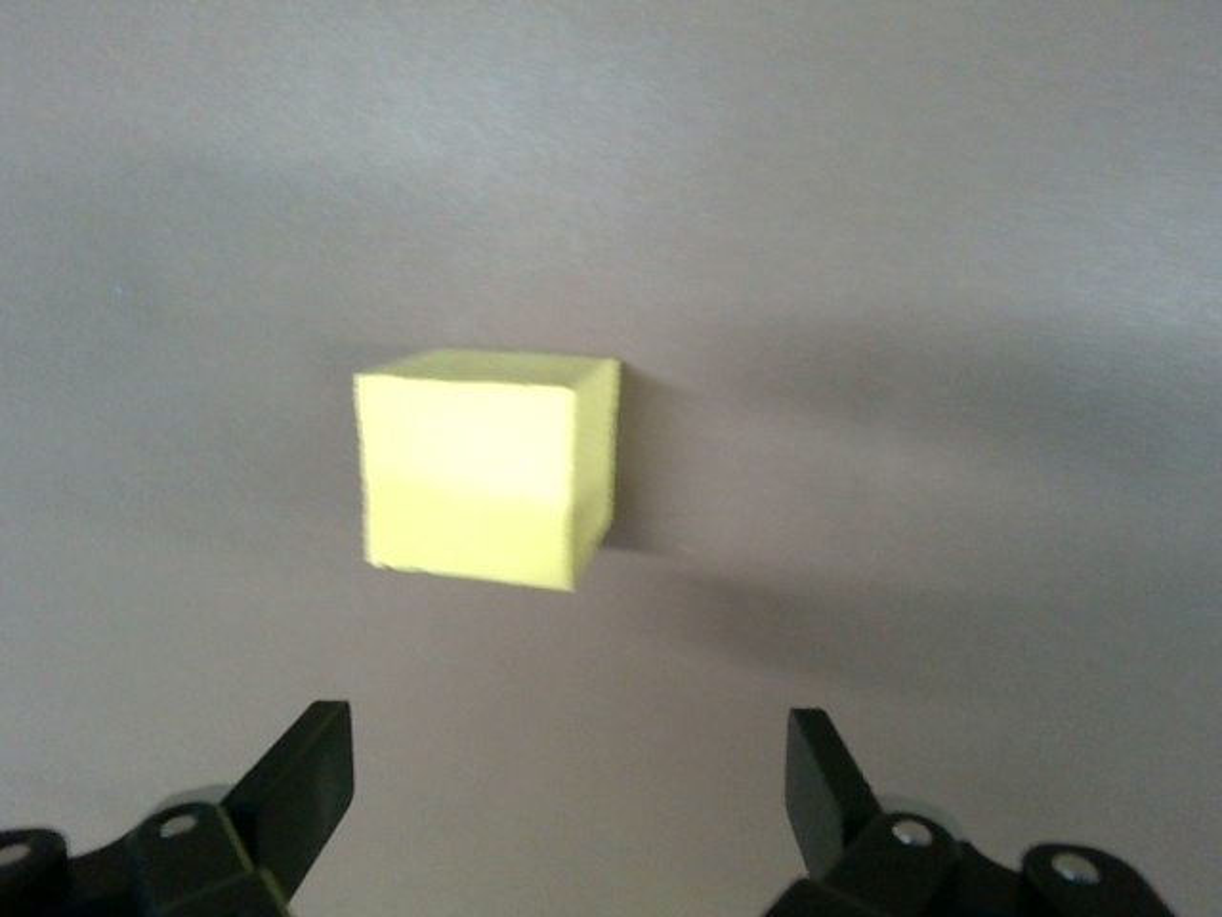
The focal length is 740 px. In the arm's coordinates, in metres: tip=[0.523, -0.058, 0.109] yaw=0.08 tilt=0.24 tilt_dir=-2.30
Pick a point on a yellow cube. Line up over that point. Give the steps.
Yellow cube: at (485, 444)
Spot straight below the gripper: (643, 557)
Offset right in the image ≈ -0.036 m
Offset up in the image ≈ 0.055 m
Image right, in the arm's axes = (cos(yaw), sin(yaw)) = (cos(0.08), sin(0.08)) = (0.997, 0.080)
Image up, in the arm's axes = (-sin(yaw), cos(yaw)) = (-0.080, 0.997)
Move = offset right × image right + offset up × image up = -0.036 × (0.997, 0.080) + 0.055 × (-0.080, 0.997) = (-0.040, 0.052) m
Goal = tip + move = (0.523, -0.058) + (-0.040, 0.052) = (0.483, -0.006) m
Length of the move = √((-0.040)² + 0.052²) = 0.066 m
Lined up already (within 0.02 m)? 0.066 ≥ 0.02, so no
